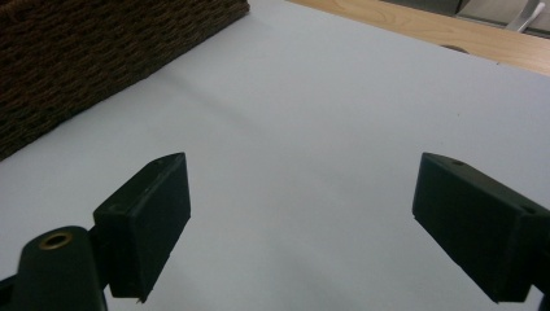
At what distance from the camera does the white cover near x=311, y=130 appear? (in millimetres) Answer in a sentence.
From the viewpoint of this photo, the white cover near x=311, y=130 is 270 millimetres away.
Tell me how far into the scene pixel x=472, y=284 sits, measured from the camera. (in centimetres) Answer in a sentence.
The distance from the camera to pixel x=472, y=284 is 17.6 centimetres.
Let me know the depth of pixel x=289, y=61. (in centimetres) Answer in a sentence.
In camera coordinates, pixel x=289, y=61 has a depth of 33.8 centimetres.
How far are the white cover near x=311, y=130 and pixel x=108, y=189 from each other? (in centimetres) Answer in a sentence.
The distance of the white cover near x=311, y=130 from pixel x=108, y=189 is about 19.8 centimetres.
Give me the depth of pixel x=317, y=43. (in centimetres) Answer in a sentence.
The distance from the camera to pixel x=317, y=43 is 35.3 centimetres.
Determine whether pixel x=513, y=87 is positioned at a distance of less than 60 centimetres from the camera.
yes
